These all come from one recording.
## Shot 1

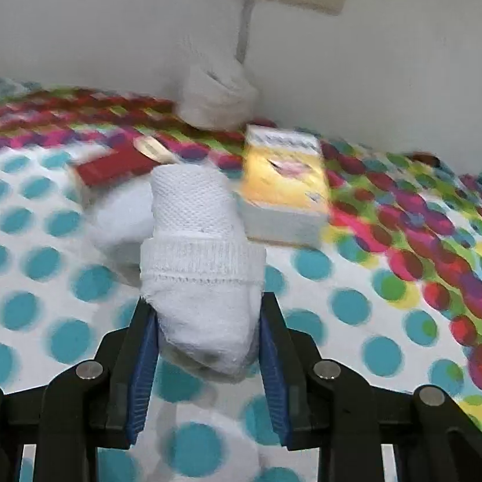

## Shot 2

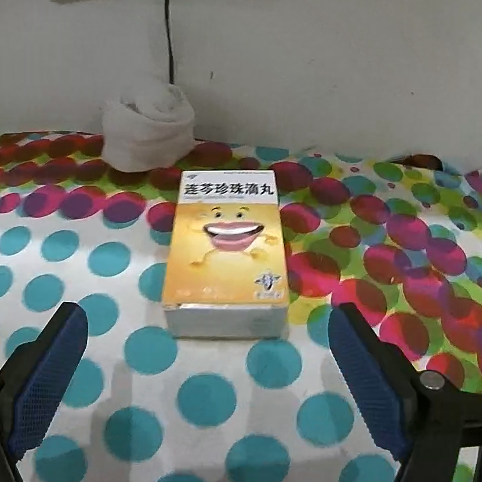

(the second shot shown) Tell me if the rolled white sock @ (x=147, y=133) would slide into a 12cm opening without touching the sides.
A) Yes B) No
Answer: A
